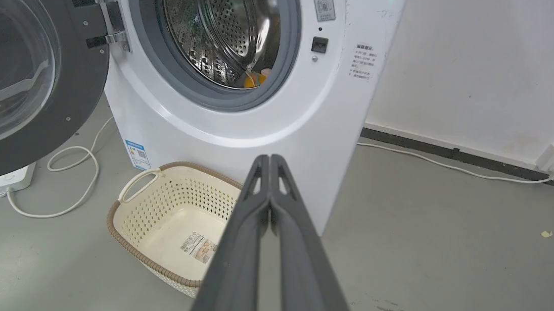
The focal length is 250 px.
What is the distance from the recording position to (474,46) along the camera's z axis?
2.398 feet

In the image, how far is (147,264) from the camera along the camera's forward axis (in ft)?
1.39

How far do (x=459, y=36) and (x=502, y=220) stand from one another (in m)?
0.57

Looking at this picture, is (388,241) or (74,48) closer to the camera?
(74,48)

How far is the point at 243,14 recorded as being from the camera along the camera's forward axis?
75.2cm

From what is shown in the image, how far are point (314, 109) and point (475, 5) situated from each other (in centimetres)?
64.0

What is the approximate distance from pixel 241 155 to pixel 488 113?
2.728 ft

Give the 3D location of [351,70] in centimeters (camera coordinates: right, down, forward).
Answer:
(10.9, -12.5, 36.5)

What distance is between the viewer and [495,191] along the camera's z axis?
2.790 ft

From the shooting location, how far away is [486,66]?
2.457ft

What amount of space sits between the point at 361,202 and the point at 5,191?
1.08 metres

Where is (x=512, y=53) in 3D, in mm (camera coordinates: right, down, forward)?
(683, -296, 708)

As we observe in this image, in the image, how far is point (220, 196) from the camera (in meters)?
0.64

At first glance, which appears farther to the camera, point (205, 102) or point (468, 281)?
point (468, 281)

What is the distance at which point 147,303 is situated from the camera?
0.51 m

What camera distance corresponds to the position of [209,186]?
634mm

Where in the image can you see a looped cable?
[43, 216]

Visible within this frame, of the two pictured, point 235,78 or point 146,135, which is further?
point 235,78
